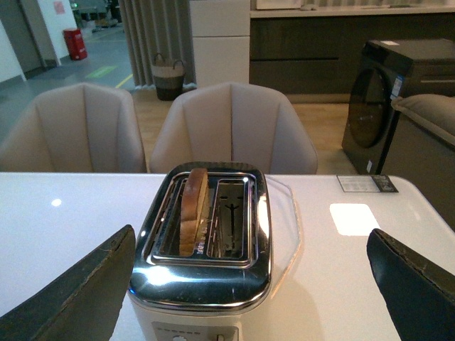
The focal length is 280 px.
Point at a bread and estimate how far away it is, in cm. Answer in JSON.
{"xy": [196, 186], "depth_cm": 34.1}
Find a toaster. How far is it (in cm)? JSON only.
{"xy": [193, 298], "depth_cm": 26.1}
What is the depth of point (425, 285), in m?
0.074
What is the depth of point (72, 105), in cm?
94.4
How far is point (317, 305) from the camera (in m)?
0.449
